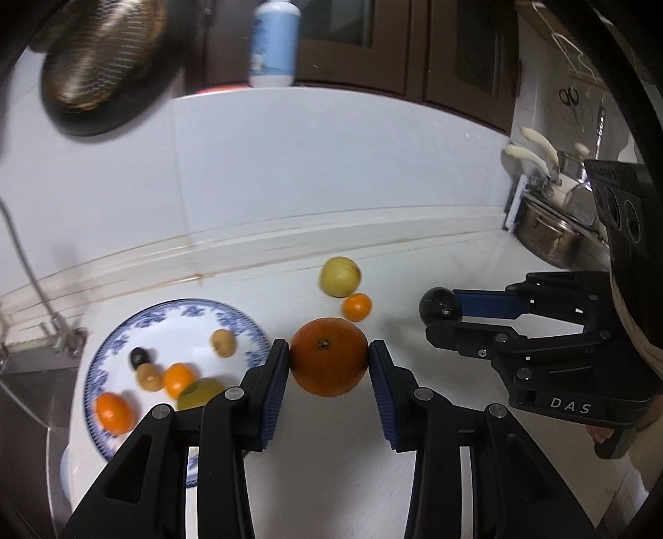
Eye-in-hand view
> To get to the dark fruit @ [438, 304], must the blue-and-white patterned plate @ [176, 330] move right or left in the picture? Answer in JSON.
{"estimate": "right"}
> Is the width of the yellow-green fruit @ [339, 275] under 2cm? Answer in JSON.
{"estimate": false}
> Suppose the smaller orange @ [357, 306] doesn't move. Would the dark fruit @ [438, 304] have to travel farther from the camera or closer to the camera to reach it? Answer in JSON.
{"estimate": "farther"}
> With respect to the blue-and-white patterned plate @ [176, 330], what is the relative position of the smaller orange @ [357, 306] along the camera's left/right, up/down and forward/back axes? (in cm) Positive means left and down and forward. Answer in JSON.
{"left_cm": -20.3, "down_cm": -2.8, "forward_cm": 2.7}
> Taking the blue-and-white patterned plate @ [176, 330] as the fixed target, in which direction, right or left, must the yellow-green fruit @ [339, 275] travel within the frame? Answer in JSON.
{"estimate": "left"}
